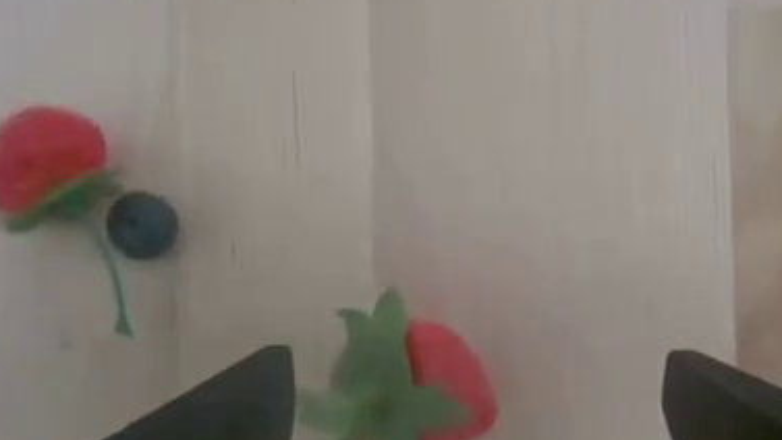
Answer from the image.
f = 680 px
estimated depth of the small dark ball near (x=142, y=216):
15.5cm
TCP approach offset of the strawberry near (x=405, y=405):
3.6cm
gripper aim correction toward the small dark ball near (x=142, y=216):
7.5cm left and 1.3cm up
TCP lateral offset to the strawberry near (x=405, y=405):
1.5cm left
